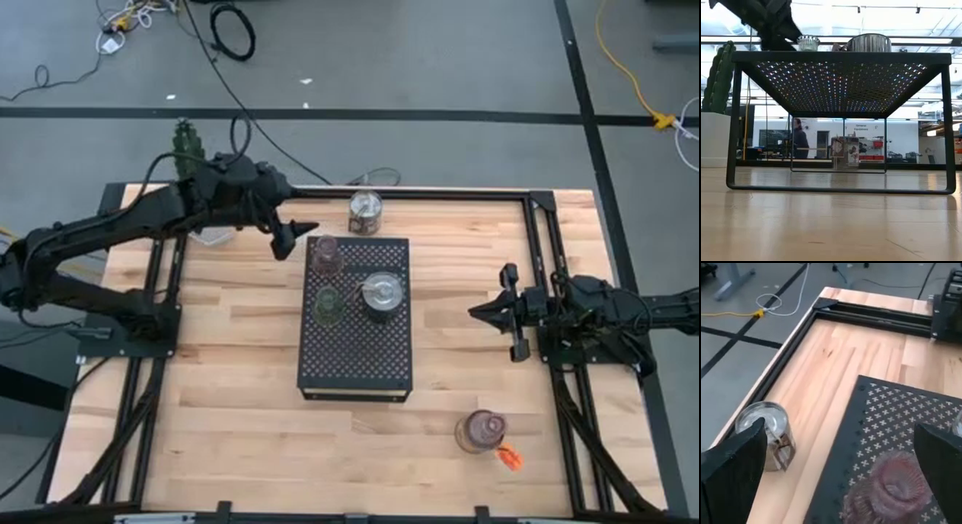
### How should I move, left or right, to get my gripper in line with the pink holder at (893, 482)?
Right.

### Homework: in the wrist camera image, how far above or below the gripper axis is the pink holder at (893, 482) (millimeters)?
49 mm down.

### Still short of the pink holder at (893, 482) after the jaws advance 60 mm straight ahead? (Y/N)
N.

